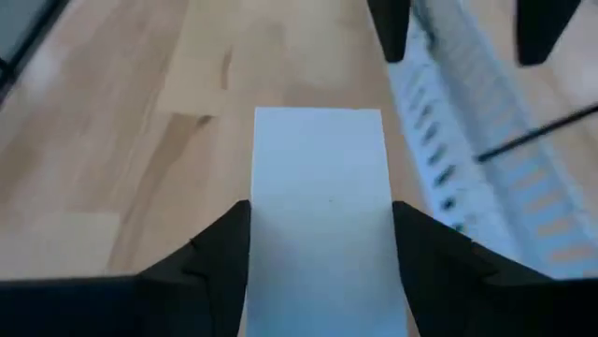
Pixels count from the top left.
**Answer false or true: in the wrist camera view, the gripper is to the left of the thin black strip near (489, 153).**
true

**If the thin black strip near (489, 153) got shoved away from the white strip near (324, 290), would it move to the right from the camera's view?**
yes

**Suppose a laser rangefinder on the camera measures both. Which reflection returns later, the thin black strip near (489, 153) or the white strip near (324, 290)?**
the thin black strip

